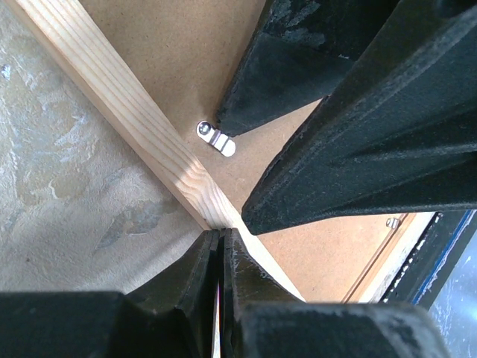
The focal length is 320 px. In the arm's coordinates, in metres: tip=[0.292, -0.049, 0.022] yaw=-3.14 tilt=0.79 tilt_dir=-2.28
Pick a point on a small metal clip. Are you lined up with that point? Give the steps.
Small metal clip: pixel (212, 134)
Where the gripper would land, going straight down: (202, 223)
Offset right in the image ≈ 0.001 m
Offset up in the image ≈ 0.046 m
Image right, in the arm's axes = (cos(yaw), sin(yaw)) = (cos(-3.14), sin(-3.14)) = (-1.000, -0.002)
Image up, in the arm's axes = (-sin(yaw), cos(yaw)) = (0.002, -1.000)
Move = offset right * image right + offset up * image up = 0.001 * (-1.000, -0.002) + 0.046 * (0.002, -1.000) = (-0.001, -0.046) m
Goal = tip + move = (0.292, -0.049) + (-0.001, -0.046) = (0.291, -0.095) m
Length of the move = sqrt((-0.001)^2 + (-0.046)^2) = 0.046 m
Lined up (within 0.02 m)? 0.046 >= 0.02, so no
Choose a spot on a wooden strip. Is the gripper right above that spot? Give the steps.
Wooden strip: pixel (62, 26)
Where the gripper would land, going straight down: (202, 223)
Offset right in the image ≈ -0.056 m
Offset up in the image ≈ 0.083 m
Image right, in the arm's axes = (cos(yaw), sin(yaw)) = (cos(-3.14), sin(-3.14)) = (-1.000, -0.002)
Image up, in the arm's axes = (-sin(yaw), cos(yaw)) = (0.002, -1.000)
Move = offset right * image right + offset up * image up = -0.056 * (-1.000, -0.002) + 0.083 * (0.002, -1.000) = (0.056, -0.083) m
Goal = tip + move = (0.292, -0.049) + (0.056, -0.083) = (0.348, -0.132) m
Length of the move = sqrt(0.056^2 + (-0.083)^2) = 0.100 m
Lined up (within 0.02 m)? 0.100 >= 0.02, so no
